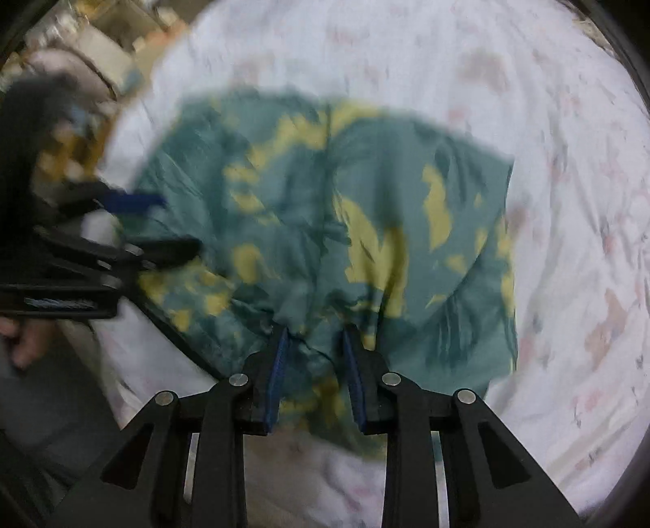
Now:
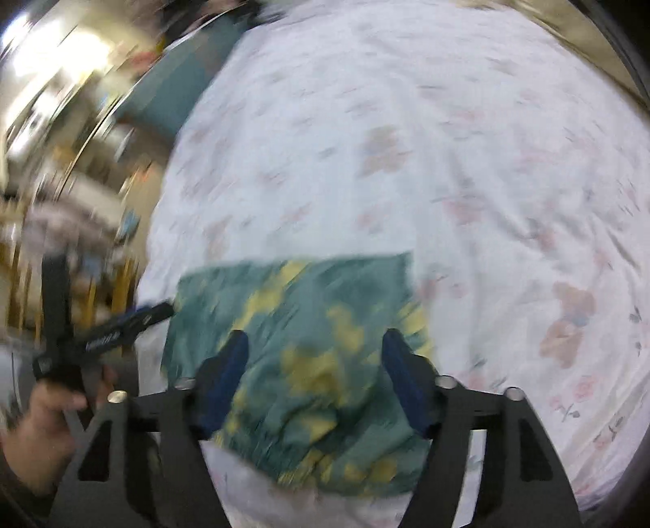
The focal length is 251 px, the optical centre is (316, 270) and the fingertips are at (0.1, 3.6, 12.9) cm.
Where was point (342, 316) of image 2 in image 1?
[437, 187]
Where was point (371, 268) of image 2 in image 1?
[474, 155]
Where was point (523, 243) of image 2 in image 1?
[593, 232]
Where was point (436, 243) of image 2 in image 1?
[531, 177]
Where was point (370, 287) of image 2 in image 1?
[472, 174]
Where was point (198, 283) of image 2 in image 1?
[213, 103]
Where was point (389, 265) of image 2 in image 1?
[493, 165]
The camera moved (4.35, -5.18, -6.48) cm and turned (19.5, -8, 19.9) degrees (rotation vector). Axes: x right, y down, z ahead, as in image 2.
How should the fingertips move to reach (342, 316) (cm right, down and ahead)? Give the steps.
Same point in image 1: (437, 187)
Lens distortion: large, but it has little effect on this depth
With the camera's turn undone = (437, 187) rotated by (-19.5, 8, -19.9) degrees = (449, 230)
Disparity in x = 449 - 342 = 107 px
Pixels from centre = 449 - 316 = 133 px
Depth = (focal length * move right - pixels from centre * move ahead) / disparity = (251 * 4.35 - 133 * (-6.48)) / 107 = (1091.85 - (-861.84)) / 107 = 1953.69 / 107 = 18.3 cm
Right of the camera = (x - centre x) * depth / focal length = (342 - 316) * 18.3 / 251 = 1.9 cm
Down from the camera = (y - centre y) * depth / focal length = (316 - 270) * 18.3 / 251 = 3.4 cm
From the fingertips = (right, down, depth) - fingertips = (1.9, 3.4, 18.3) - (0.1, 3.6, 12.9) = (1.8, -0.2, 5.4) cm
If I closed now, would that point be between the fingertips? no
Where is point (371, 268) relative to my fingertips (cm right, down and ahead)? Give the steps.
Same point in image 1: (474, 155)
Lens distortion: too large to triangulate
Depth by eye: about 18.0 cm
Right of the camera: about 4.1 cm
Down from the camera: about -0.2 cm
From the fingertips = (right, down, depth) - fingertips = (4.1, -0.2, 18.0) - (0.1, 3.6, 12.9) = (4.0, -3.8, 5.1) cm
If I closed now, would that point be between the fingertips? no
